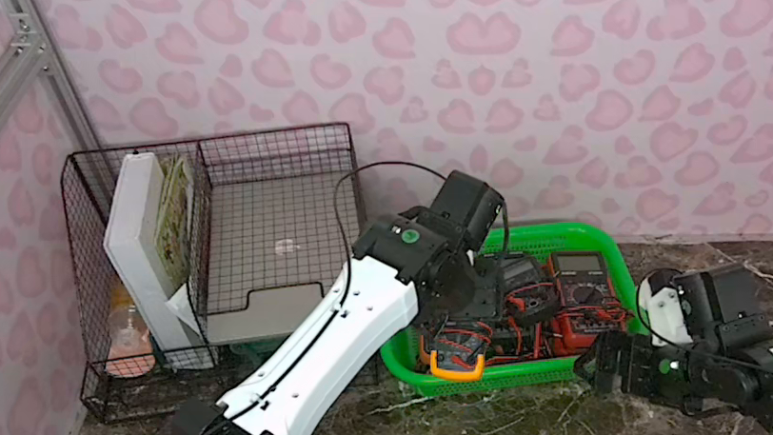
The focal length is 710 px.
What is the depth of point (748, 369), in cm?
59.6
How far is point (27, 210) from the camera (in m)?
0.974
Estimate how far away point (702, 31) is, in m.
0.981
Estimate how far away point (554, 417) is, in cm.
101.7
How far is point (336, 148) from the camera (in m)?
1.080
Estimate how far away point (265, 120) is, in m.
1.083
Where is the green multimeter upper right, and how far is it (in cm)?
(531, 296), 97.7 cm
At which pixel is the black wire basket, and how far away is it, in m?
(174, 249), 0.976 m
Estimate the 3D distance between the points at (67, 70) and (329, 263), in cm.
47.6
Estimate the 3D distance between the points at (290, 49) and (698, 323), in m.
0.674
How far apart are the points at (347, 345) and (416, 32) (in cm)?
59.7
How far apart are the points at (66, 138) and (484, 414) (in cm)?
73.9
